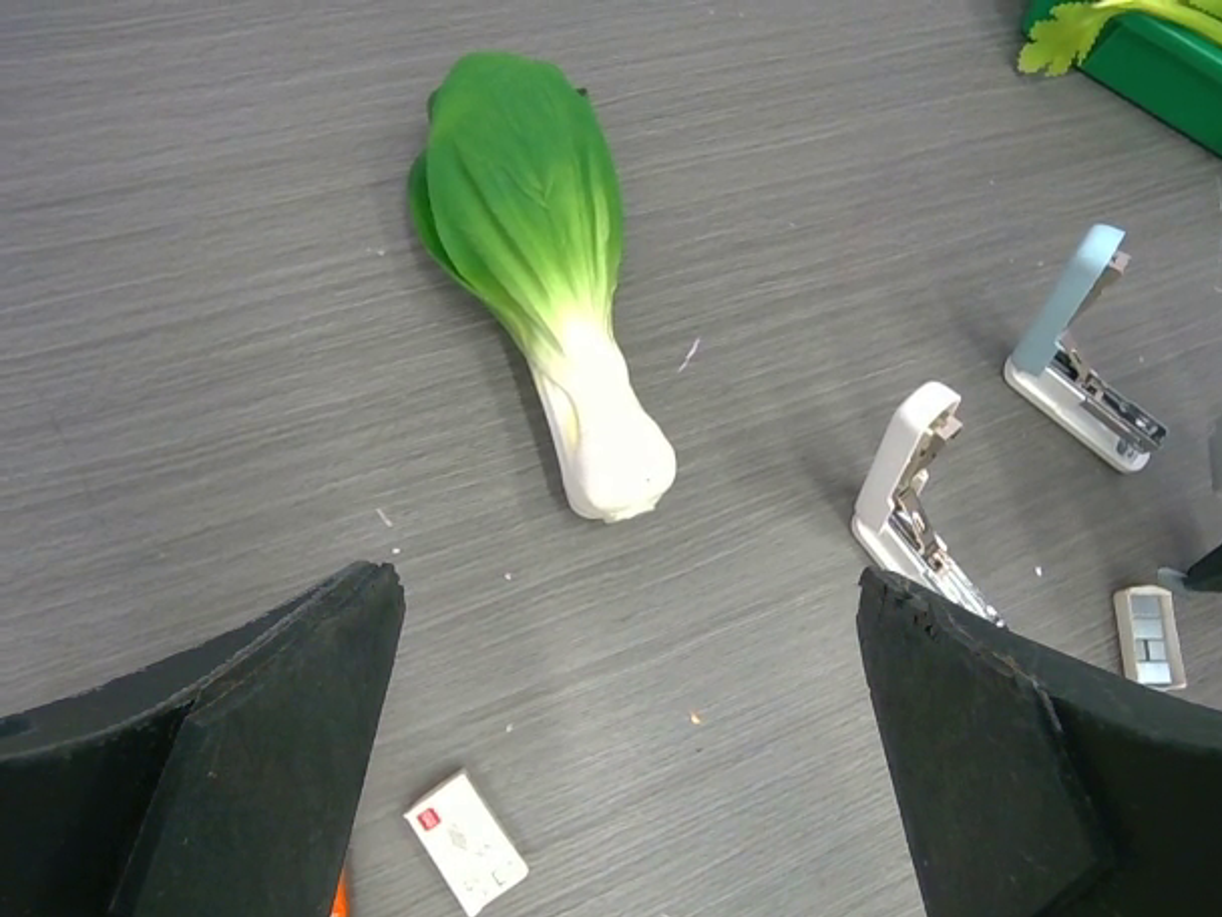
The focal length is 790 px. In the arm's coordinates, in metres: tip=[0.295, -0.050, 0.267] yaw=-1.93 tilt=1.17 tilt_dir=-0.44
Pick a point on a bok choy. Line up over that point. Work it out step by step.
Bok choy: at (515, 190)
Going straight down, the gripper lands at: (535, 667)
Error right in the picture ~ -0.022 m
Error up in the picture ~ 0.216 m
Picture right, in the arm's axes = (cos(yaw), sin(yaw)) = (cos(-1.93), sin(-1.93)) = (-0.352, -0.936)
Picture up, in the arm's axes = (-sin(yaw), cos(yaw)) = (0.936, -0.352)
Move = error right * picture right + error up * picture up = -0.022 * (-0.352, -0.936) + 0.216 * (0.936, -0.352) = (0.210, -0.055) m
Target = tip + move = (0.295, -0.050) + (0.210, -0.055) = (0.505, -0.105) m
Length of the move = sqrt(0.210**2 + (-0.055)**2) = 0.217 m
Already lined up (within 0.02 m)? 0.217 >= 0.02, so no
